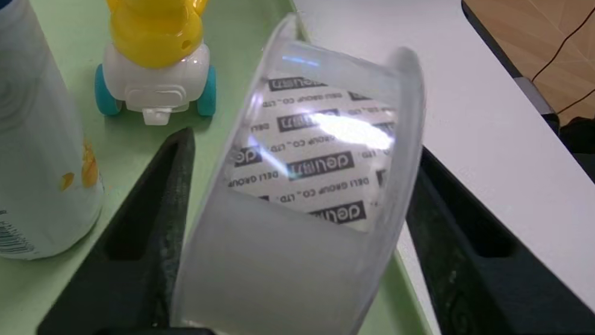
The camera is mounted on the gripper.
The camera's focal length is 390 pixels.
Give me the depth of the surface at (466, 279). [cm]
8.6
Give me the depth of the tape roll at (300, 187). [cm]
8.1
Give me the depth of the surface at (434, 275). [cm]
10.0
